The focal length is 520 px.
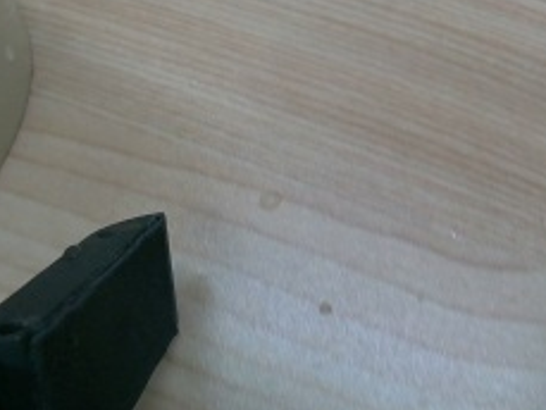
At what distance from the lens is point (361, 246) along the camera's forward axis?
4.09 inches

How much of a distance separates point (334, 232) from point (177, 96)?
0.171 ft

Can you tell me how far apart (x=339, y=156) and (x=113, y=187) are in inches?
1.95

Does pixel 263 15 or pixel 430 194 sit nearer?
pixel 430 194

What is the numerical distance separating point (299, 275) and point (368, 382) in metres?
0.02

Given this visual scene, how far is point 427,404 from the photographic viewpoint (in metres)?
0.09

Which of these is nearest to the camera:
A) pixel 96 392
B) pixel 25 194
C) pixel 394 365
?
pixel 96 392

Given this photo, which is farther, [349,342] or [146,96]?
[146,96]

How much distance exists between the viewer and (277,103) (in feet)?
0.41

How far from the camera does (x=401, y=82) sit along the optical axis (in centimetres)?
12.1

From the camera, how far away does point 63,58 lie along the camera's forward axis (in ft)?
0.46

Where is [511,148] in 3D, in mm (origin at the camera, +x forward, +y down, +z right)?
(109, -13, 53)

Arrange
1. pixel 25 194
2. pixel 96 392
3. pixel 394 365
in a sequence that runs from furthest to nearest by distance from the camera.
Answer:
1. pixel 25 194
2. pixel 394 365
3. pixel 96 392

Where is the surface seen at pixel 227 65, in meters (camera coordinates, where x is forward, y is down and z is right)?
(0.131, -0.034, -0.011)

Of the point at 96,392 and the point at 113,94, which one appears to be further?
the point at 113,94

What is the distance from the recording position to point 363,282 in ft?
0.33

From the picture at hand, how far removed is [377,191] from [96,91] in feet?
0.24

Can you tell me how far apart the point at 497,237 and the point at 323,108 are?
4.9 centimetres

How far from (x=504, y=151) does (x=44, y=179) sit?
10.2 cm

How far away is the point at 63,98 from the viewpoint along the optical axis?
0.436 ft

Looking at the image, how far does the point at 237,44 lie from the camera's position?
13.4cm

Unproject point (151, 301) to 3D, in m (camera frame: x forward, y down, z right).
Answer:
(0.084, 0.015, -0.018)

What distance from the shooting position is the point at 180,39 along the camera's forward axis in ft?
0.45
